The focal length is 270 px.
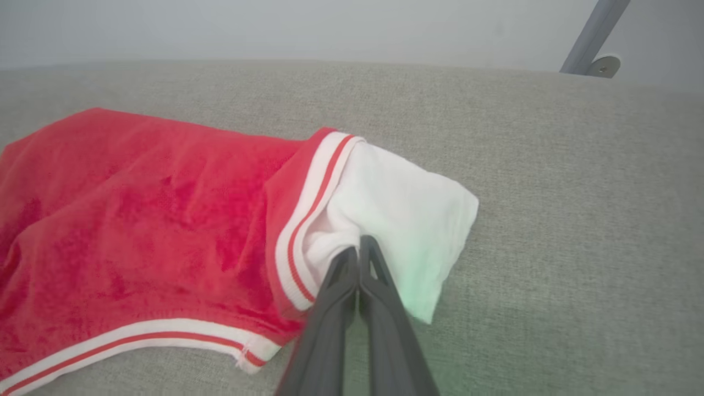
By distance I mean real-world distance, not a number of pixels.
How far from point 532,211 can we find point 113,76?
0.445 metres

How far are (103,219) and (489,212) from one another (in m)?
0.238

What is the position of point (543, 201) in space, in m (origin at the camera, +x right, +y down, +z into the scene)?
(0.126, 0.002, 0.174)

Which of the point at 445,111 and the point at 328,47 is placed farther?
the point at 328,47

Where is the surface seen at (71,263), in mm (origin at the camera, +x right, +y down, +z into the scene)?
(-163, 38, 154)

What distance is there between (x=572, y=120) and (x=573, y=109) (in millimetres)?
14

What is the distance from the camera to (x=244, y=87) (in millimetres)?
265

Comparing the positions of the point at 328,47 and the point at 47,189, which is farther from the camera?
the point at 328,47

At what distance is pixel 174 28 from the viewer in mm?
420

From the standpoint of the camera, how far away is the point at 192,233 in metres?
0.155

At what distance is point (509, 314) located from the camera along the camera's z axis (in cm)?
14.4

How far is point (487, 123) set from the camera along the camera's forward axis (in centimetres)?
21.3

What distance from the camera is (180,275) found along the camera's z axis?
0.146 metres

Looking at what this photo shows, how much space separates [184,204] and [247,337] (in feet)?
0.281

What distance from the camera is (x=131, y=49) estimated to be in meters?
0.461

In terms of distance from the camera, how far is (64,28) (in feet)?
1.448

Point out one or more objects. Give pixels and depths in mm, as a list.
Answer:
- garment (138,208): 163 mm

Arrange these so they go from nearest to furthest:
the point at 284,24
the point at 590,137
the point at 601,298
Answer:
the point at 601,298 < the point at 590,137 < the point at 284,24
